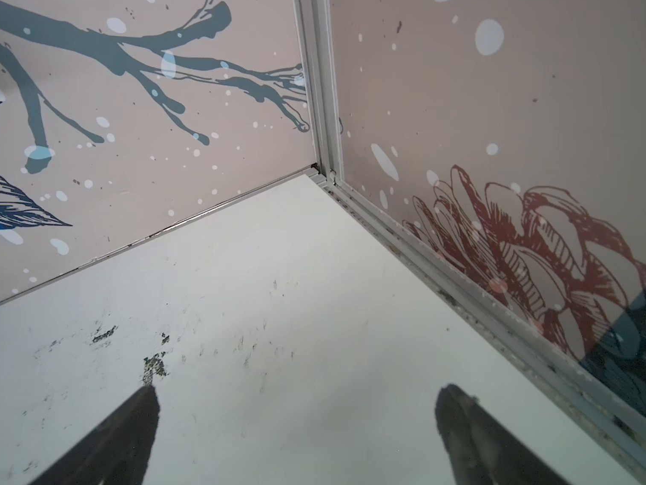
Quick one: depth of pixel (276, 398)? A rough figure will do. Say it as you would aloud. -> twenty-five centimetres
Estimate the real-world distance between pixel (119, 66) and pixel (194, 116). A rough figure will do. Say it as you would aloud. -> ten centimetres
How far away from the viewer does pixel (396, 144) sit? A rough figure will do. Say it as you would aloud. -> thirty-eight centimetres
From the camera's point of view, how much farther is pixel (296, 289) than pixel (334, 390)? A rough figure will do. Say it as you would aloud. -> eight centimetres
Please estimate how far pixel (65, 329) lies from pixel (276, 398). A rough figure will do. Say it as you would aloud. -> twenty-eight centimetres
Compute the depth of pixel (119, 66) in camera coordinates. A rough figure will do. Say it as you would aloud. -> thirty-four centimetres
